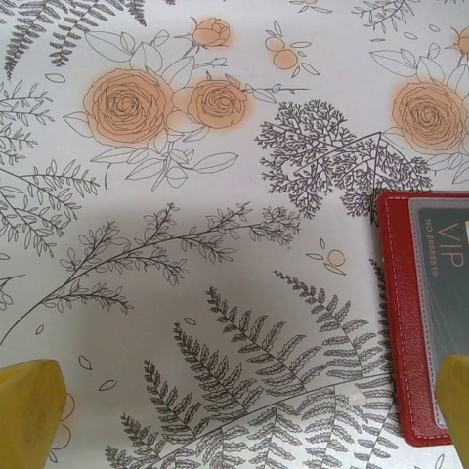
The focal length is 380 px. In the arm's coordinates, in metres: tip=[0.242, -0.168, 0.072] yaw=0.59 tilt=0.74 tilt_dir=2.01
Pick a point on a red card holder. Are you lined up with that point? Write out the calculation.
Red card holder: pixel (420, 429)
Going straight down, the gripper lands at: (231, 362)
Error right in the image ≈ 0.073 m
Error up in the image ≈ -0.027 m
Image right, in the arm's axes = (cos(yaw), sin(yaw)) = (cos(0.59), sin(0.59)) = (0.831, 0.556)
Image up, in the arm's axes = (-sin(yaw), cos(yaw)) = (-0.556, 0.831)
Move = error right · image right + error up · image up = 0.073 · (0.831, 0.556) + (-0.027) · (-0.556, 0.831) = (0.076, 0.018) m
Goal = tip + move = (0.242, -0.168) + (0.076, 0.018) = (0.318, -0.150) m
Length of the move = √(0.076² + 0.018²) = 0.078 m
Lined up (within 0.02 m)? 0.078 ≥ 0.02, so no
